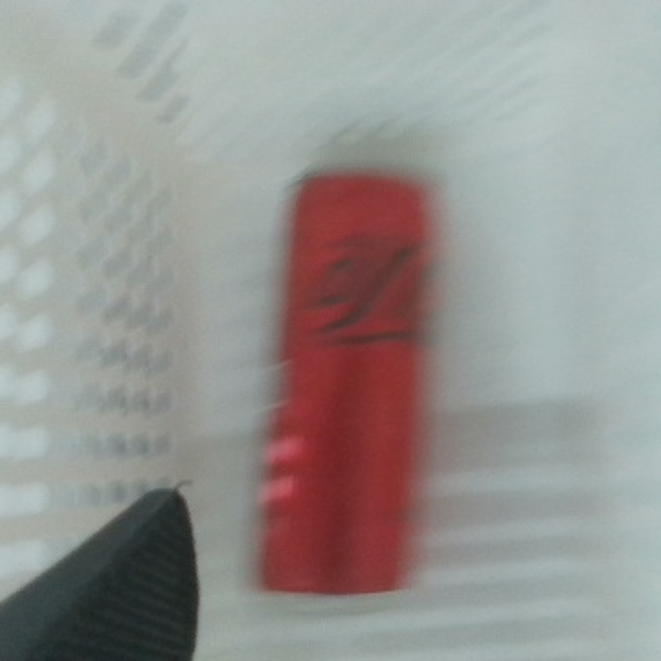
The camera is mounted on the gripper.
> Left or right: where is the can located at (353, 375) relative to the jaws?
left
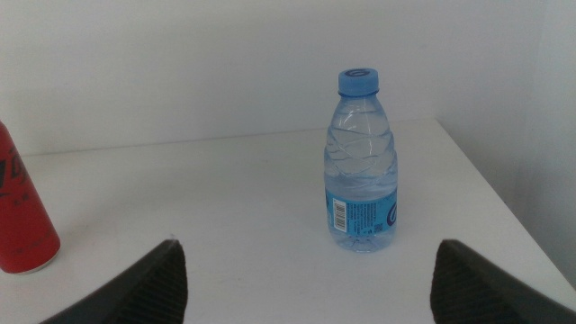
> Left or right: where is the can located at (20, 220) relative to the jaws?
left
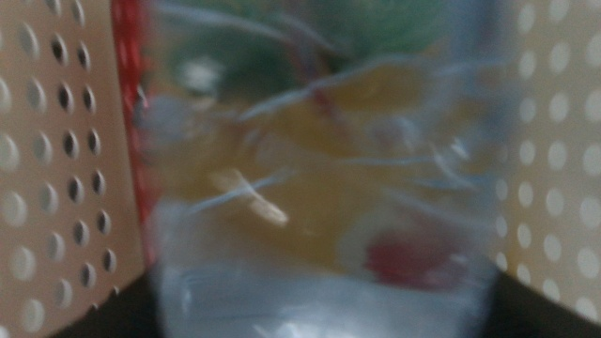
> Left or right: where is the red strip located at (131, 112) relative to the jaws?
left
